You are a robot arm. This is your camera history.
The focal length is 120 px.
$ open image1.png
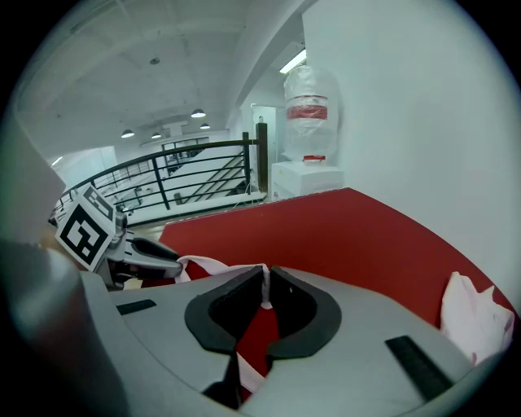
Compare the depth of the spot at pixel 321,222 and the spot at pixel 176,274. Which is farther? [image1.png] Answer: The spot at pixel 321,222, I'd say.
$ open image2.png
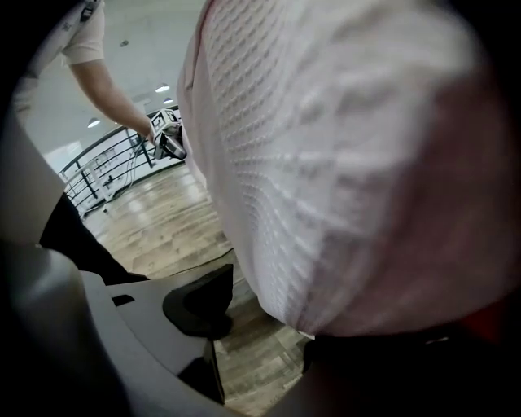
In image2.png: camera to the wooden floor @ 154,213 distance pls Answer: The wooden floor @ 154,213 sits about 39.1 inches away.
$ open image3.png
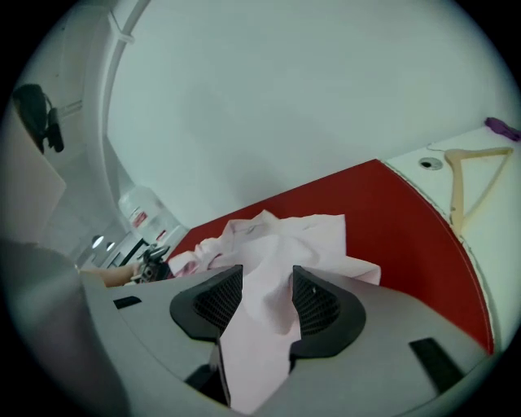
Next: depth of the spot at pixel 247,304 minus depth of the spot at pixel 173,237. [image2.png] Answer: Roughly -10.8 inches.
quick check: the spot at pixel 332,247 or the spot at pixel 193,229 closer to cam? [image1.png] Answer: Looks like the spot at pixel 332,247.
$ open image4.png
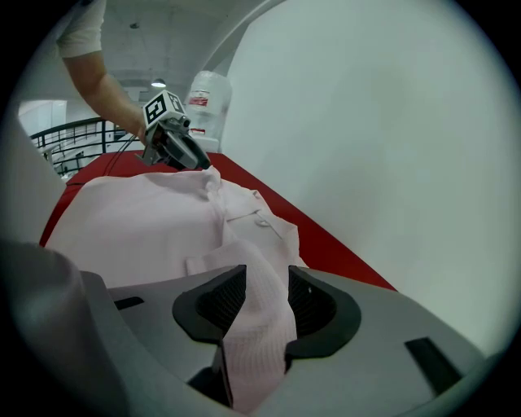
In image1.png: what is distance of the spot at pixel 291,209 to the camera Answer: I'd estimate 14.8 inches.
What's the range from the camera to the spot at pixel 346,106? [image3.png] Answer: Somewhere near 9.8 inches.
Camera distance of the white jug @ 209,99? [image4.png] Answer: It's roughly 23.6 inches from the lens.
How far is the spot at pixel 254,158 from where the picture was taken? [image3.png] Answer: It's about 16.9 inches away.
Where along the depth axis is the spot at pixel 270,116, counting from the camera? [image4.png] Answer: Close to 18.3 inches.
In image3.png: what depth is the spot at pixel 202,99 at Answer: Maybe 13.0 inches.
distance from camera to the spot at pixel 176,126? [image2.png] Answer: Roughly 12.8 inches.
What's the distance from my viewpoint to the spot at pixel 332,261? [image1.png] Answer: 8.1 inches.
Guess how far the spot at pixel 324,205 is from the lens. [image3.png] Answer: Depth: 11.3 inches.
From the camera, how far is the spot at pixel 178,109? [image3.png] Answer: It's roughly 14.5 inches from the lens.
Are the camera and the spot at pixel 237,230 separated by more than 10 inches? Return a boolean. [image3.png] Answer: True
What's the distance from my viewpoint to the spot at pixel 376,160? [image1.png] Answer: The camera is 15.5 inches from the spot at pixel 376,160.
